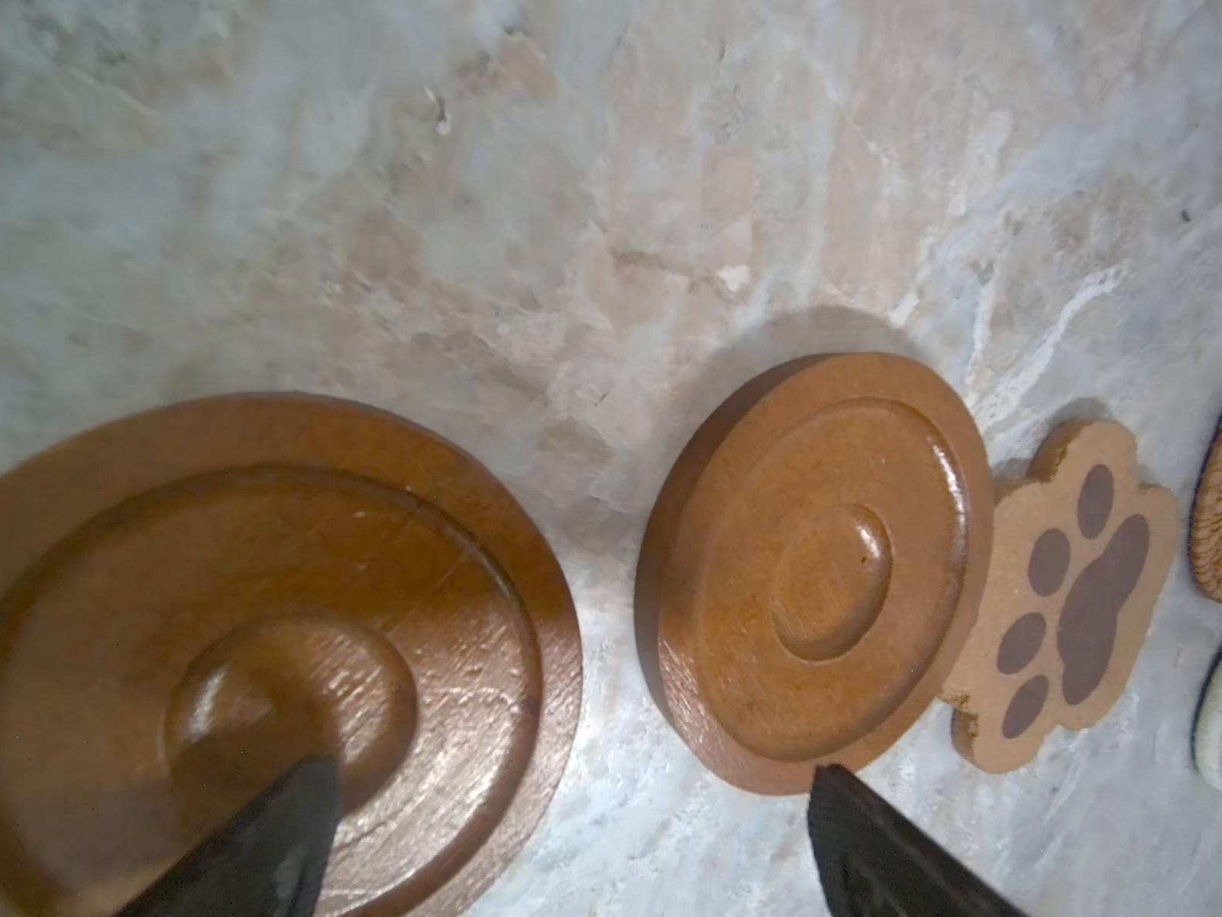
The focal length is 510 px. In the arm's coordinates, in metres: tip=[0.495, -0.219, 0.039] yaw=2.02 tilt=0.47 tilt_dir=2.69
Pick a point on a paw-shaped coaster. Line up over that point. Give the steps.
Paw-shaped coaster: pixel (1087, 529)
Where the gripper would land: (535, 712)
Error right in the image ≈ 0.206 m
Error up in the image ≈ 0.018 m
Image right, in the arm's axes = (cos(yaw), sin(yaw)) = (cos(2.02), sin(2.02)) = (-0.434, 0.901)
Image up, in the arm's axes = (-sin(yaw), cos(yaw)) = (-0.901, -0.434)
Move = error right × image right + error up × image up = 0.206 × (-0.434, 0.901) + 0.018 × (-0.901, -0.434) = (-0.106, 0.178) m
New position = tip + move = (0.495, -0.219) + (-0.106, 0.178) = (0.389, -0.041) m
Length of the move = √((-0.106)² + 0.178²) = 0.207 m
Lined up before moving (within 0.02 m)? 0.207 ≥ 0.02, so no
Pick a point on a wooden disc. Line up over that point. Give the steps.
Wooden disc: pixel (813, 562)
Where the gripper would land: (535, 712)
Error right in the image ≈ 0.076 m
Error up in the image ≈ 0.023 m
Image right, in the arm's axes = (cos(yaw), sin(yaw)) = (cos(2.02), sin(2.02)) = (-0.434, 0.901)
Image up, in the arm's axes = (-sin(yaw), cos(yaw)) = (-0.901, -0.434)
Move = error right × image right + error up × image up = 0.076 × (-0.434, 0.901) + 0.023 × (-0.901, -0.434) = (-0.054, 0.058) m
New position = tip + move = (0.495, -0.219) + (-0.054, 0.058) = (0.441, -0.161) m
Length of the move = √((-0.054)² + 0.058²) = 0.079 m
Lined up before moving (within 0.02 m)? 0.079 ≥ 0.02, so no
